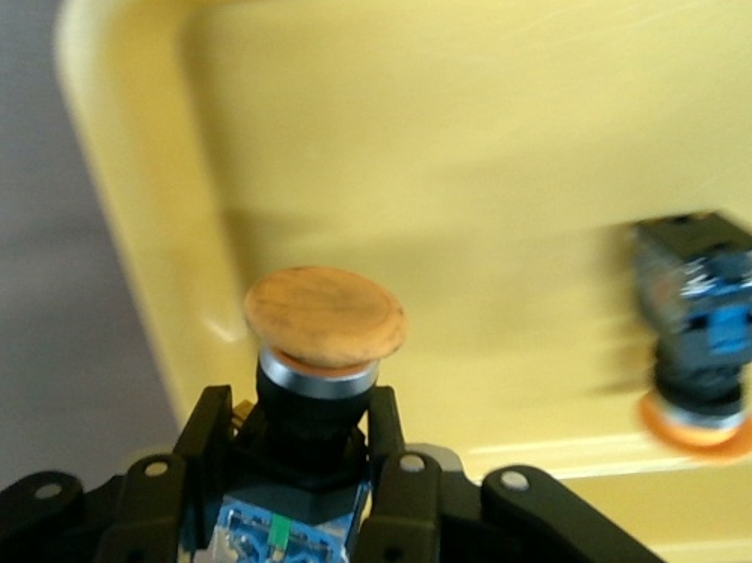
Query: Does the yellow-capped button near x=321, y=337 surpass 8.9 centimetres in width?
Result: No.
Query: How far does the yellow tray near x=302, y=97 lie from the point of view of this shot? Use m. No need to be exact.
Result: Approximately 0.19 metres.
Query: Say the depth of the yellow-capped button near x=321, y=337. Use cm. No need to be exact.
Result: Approximately 13 centimetres.
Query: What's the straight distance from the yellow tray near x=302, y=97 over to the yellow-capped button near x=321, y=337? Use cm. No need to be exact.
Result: Approximately 9 centimetres.
